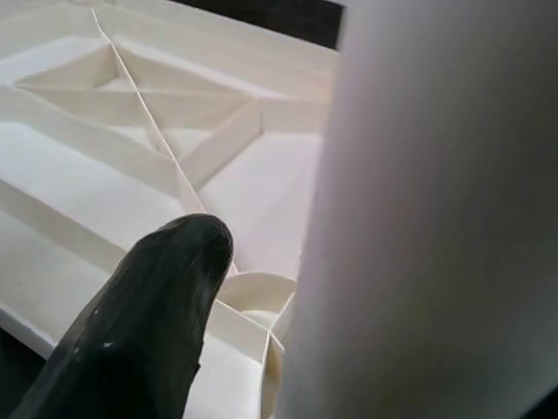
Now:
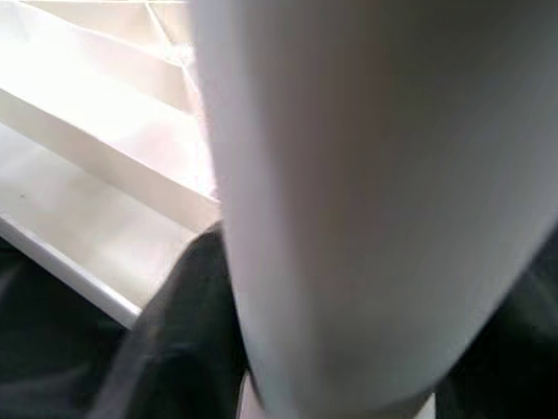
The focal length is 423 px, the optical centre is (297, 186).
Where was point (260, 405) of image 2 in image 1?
out of view
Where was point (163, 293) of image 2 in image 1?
on the gripper
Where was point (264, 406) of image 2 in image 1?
out of view
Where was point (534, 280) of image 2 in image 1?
on the gripper
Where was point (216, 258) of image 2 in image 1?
on the gripper
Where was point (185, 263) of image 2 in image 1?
on the gripper
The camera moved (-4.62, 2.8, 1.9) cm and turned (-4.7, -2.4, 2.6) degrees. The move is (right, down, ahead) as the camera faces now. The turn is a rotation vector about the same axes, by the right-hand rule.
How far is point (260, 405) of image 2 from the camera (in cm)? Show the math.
Match in image 1: out of view, so can't triangulate
Estimated depth ≈ 7.0 cm
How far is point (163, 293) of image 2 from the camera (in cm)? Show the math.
Match in image 1: it moves with the camera, so can't triangulate
Estimated depth ≈ 6.0 cm
